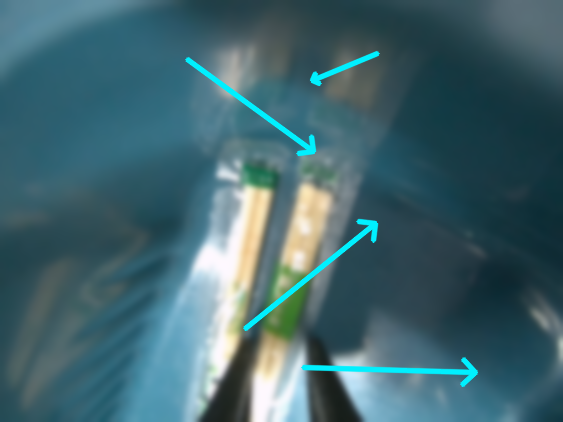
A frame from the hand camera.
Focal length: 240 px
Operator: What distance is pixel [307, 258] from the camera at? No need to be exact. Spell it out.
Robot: three inches
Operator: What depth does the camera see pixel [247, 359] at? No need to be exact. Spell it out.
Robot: three inches
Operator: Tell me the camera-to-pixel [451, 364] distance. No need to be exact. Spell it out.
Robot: three inches
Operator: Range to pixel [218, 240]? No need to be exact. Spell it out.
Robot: four inches
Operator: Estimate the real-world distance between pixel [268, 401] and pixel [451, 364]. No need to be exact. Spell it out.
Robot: three inches
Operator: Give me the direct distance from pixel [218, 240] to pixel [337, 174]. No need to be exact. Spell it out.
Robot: two inches
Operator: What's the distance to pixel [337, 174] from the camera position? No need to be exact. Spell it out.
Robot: three inches
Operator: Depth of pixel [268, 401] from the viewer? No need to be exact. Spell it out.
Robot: four inches
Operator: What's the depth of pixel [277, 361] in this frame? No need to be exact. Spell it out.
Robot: four inches
